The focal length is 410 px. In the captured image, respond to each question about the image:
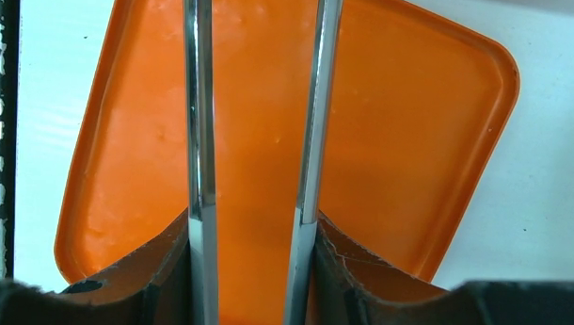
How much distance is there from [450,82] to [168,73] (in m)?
0.133

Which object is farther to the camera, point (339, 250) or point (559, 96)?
point (559, 96)

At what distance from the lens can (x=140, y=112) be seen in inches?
7.65

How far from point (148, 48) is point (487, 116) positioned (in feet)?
0.542

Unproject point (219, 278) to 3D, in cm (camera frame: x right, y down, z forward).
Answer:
(-3.6, 6.1, 21.4)

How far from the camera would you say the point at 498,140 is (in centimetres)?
19.7

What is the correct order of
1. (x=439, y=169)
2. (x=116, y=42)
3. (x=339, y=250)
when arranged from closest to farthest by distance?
(x=339, y=250), (x=116, y=42), (x=439, y=169)

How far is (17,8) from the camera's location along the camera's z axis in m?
0.183

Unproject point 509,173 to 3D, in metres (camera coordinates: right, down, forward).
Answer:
(0.110, 0.006, 0.210)

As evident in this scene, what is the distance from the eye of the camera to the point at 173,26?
186mm

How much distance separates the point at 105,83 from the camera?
19.0 cm

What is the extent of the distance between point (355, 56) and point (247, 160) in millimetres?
71

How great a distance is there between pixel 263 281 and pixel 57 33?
161 millimetres

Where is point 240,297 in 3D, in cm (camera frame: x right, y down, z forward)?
(-2.5, 7.2, 21.7)

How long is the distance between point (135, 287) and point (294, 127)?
0.137 metres

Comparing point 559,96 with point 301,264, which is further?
point 559,96

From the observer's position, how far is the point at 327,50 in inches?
4.08

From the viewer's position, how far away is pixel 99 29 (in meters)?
0.187

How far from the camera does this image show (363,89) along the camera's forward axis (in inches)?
7.72

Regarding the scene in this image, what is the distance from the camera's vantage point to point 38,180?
0.201 m

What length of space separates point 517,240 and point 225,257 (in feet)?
0.497

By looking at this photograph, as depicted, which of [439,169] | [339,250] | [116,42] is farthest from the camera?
[439,169]

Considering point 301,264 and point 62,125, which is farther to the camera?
point 62,125
